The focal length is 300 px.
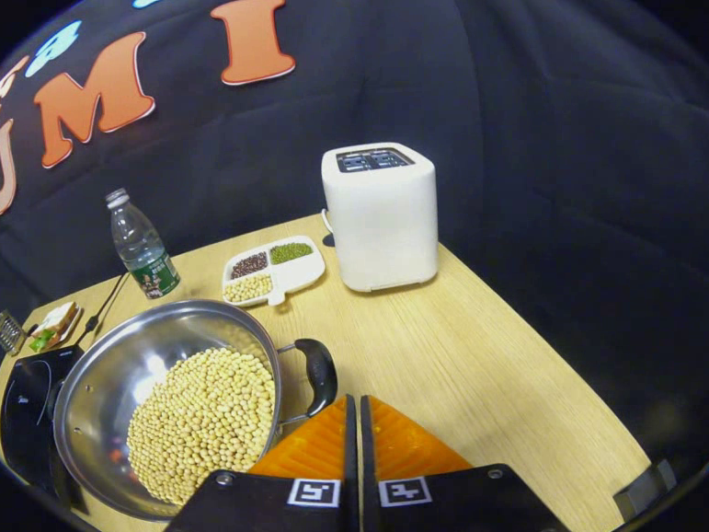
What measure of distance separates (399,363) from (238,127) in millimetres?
600

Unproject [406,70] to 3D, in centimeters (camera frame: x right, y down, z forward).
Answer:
(12.3, -51.7, 53.3)

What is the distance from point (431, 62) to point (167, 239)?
80.9 centimetres

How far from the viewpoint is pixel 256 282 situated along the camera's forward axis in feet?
1.29

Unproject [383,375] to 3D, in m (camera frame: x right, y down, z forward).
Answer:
(0.026, 0.112, 0.249)

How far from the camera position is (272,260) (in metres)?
0.45

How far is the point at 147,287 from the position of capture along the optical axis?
1.031ft

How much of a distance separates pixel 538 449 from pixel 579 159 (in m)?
0.60

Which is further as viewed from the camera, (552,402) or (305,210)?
(305,210)

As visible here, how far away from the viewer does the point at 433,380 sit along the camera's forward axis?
9.21 inches

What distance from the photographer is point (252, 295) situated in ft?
1.20

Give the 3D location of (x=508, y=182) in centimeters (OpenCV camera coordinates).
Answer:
(38.5, -23.9, 64.0)

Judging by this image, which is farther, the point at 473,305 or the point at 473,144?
the point at 473,144

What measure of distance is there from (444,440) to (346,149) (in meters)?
0.45

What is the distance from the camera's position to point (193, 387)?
236 millimetres

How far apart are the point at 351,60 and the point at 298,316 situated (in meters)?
0.61

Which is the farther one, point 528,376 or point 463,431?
point 528,376

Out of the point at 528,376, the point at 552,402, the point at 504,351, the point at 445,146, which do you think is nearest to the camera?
the point at 552,402

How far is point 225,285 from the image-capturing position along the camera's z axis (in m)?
0.39

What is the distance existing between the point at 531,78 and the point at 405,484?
0.76m

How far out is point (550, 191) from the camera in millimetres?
544

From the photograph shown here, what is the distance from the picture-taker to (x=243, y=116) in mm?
524

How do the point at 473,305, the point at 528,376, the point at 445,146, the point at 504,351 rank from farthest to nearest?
1. the point at 445,146
2. the point at 473,305
3. the point at 504,351
4. the point at 528,376
